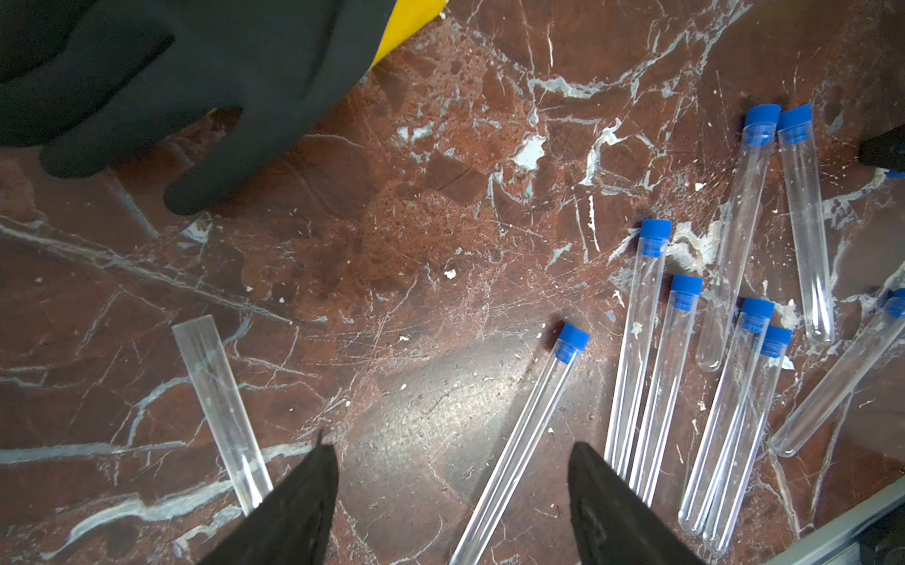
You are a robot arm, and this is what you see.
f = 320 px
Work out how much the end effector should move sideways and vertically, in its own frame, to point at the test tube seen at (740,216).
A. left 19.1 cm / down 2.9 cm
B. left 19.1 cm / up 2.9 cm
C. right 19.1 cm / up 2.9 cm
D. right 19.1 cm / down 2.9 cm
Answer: C
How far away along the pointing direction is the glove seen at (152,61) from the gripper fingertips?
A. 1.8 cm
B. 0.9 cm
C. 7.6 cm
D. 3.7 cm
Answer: C
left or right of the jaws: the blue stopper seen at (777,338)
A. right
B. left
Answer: A
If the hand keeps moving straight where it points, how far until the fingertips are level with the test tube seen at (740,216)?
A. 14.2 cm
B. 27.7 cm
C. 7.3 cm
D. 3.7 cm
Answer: A
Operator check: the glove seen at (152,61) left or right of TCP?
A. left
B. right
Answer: A
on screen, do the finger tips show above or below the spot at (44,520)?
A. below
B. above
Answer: B
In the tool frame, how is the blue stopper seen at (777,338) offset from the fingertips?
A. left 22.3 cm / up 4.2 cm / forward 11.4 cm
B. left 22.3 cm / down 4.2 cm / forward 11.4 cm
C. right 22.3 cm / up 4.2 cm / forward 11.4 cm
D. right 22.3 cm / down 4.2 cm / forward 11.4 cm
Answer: D
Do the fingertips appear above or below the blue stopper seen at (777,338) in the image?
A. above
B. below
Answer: B
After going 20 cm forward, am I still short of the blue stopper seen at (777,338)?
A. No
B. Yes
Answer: A
